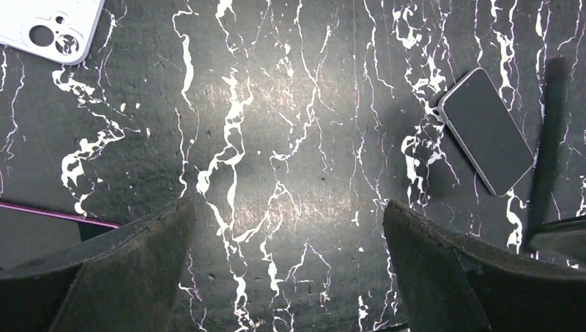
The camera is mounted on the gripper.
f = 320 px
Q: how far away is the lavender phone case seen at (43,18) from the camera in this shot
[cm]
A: 24.2
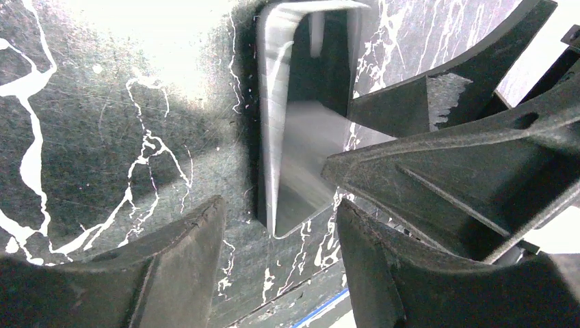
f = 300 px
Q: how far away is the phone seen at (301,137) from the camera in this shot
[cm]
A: 19.5
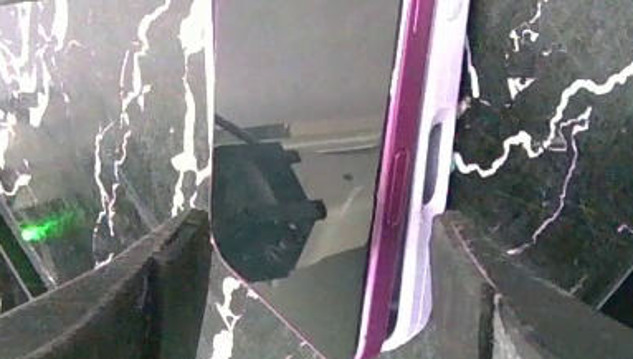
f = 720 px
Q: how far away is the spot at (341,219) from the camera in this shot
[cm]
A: 16.8
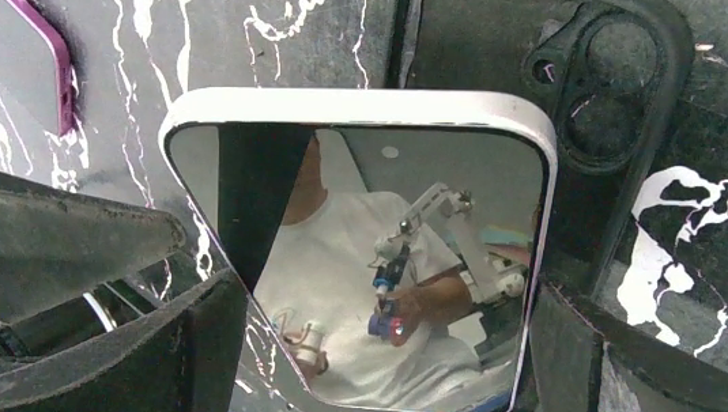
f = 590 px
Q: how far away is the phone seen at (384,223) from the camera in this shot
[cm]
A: 12.1
